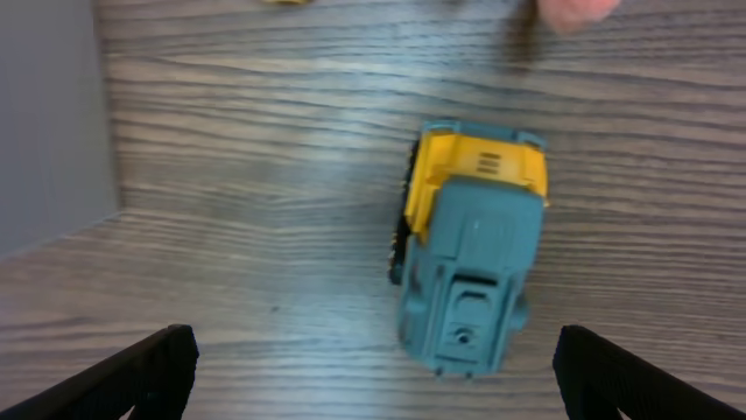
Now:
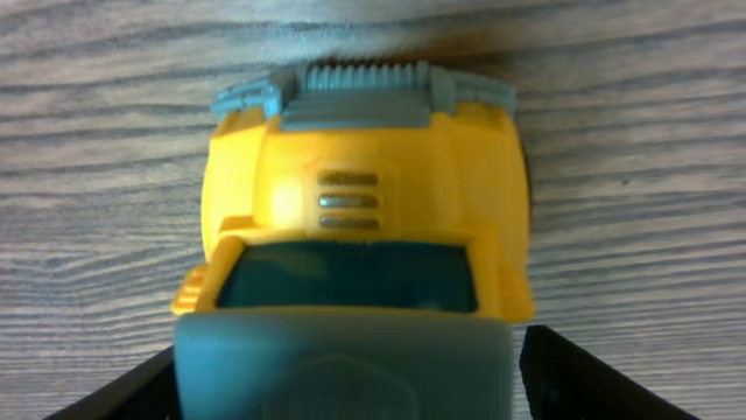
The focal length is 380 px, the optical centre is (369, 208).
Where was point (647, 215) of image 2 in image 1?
[599, 221]
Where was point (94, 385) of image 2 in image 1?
[254, 285]
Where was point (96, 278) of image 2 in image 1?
[292, 210]
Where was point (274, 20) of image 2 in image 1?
[438, 96]
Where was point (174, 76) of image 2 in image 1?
[383, 111]
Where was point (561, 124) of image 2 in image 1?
[560, 166]
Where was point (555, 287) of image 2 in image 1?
[549, 256]
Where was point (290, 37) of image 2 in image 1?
[443, 105]
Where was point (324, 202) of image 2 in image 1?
[480, 162]
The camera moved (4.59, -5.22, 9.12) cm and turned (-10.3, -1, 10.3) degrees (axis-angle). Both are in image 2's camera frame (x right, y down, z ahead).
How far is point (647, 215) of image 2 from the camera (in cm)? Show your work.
In image 1: (599, 221)
Lens distortion: small
With the camera's turn undone = (599, 221) rotated by (10.3, 1, -10.3) degrees = (605, 109)
Parallax in y = 109 - 215 = -106 px
Pixels from centre = 109 - 208 = -99 px
Depth = (focal length * move down - pixels from centre * move ahead) / parallax = (380 * (-5.22) - (-99) * 9.12) / (-106) = (-1983.6 - (-902.88)) / (-106) = -1080.72 / (-106) = 10.2 cm
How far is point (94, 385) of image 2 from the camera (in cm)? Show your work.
In image 1: (254, 285)
Lens distortion: small
With the camera's turn undone = (254, 285) rotated by (10.3, 1, -10.3) degrees = (273, 234)
Parallax in x = 273 - 94 = 179 px
Pixels from centre = 273 - 369 = -96 px
Depth = (focal length * move right - pixels from centre * move ahead) / parallax = (380 * 4.59 - (-96) * 9.12) / 179 = (1744.2 - (-875.52)) / 179 = 2619.72 / 179 = 14.6 cm
